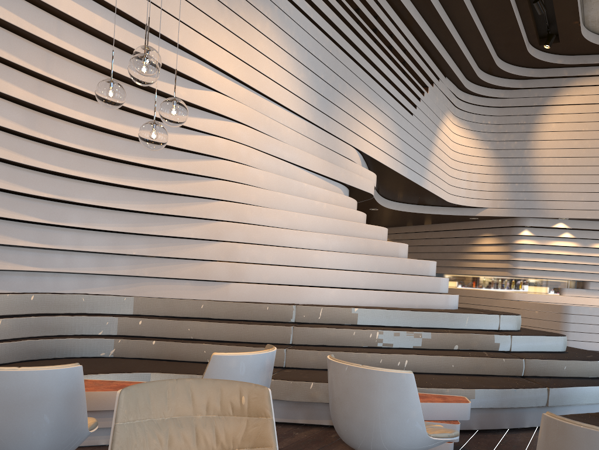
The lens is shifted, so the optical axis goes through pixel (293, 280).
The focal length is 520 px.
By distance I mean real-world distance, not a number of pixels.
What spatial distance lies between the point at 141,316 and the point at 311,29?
3565mm

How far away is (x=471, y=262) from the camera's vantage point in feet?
41.2

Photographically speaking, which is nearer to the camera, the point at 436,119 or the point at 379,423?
the point at 379,423

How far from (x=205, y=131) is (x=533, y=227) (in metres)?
9.05

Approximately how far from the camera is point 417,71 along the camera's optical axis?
28.5 feet

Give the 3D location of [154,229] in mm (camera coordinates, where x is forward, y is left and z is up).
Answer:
(4388, 1186, 437)

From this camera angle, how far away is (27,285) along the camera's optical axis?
13.2 ft

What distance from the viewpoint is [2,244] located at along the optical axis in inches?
141

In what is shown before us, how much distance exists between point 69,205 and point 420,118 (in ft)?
21.9

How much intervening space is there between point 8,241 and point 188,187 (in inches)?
57.2

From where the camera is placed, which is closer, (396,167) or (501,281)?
(396,167)

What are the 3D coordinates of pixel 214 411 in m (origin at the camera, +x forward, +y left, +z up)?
(1.96, 0.30, -0.49)

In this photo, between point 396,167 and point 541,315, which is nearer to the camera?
point 396,167

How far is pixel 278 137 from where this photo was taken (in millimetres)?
5182

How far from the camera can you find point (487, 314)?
5.29m

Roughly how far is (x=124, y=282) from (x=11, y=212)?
1.15 m

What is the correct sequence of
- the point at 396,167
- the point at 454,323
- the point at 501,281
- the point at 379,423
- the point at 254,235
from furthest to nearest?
the point at 501,281 > the point at 396,167 > the point at 454,323 > the point at 254,235 > the point at 379,423

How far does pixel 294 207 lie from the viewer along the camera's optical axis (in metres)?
5.22

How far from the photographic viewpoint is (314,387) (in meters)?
4.00

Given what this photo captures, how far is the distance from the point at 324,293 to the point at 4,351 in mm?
2709

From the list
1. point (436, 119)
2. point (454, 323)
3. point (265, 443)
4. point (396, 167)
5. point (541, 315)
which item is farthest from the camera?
point (541, 315)

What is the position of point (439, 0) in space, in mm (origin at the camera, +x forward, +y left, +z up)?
(8064, -2284, 4371)

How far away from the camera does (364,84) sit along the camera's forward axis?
22.5 feet
